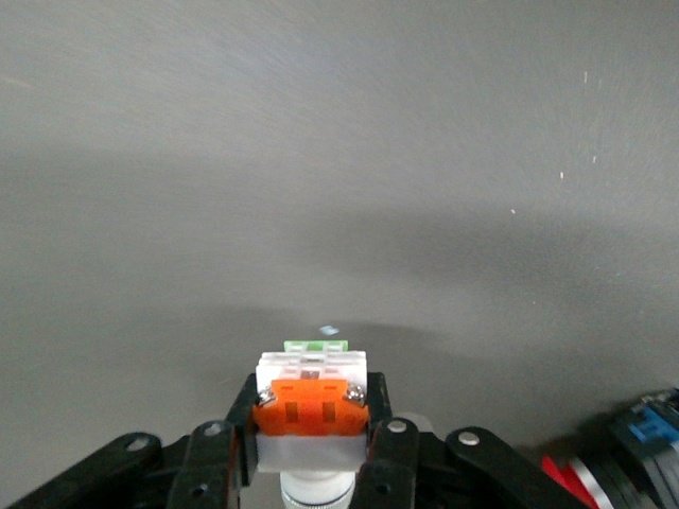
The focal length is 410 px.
| the spot at (243, 276) distance from viewpoint | 196 millimetres |
| the spot at (180, 220) depth value | 190 millimetres |
| the spot at (331, 321) distance from viewpoint | 199 millimetres |
| the spot at (175, 125) range from camera | 179 millimetres |
| more distant of the spot at (584, 73) / the spot at (549, 327) | The spot at (549, 327) |
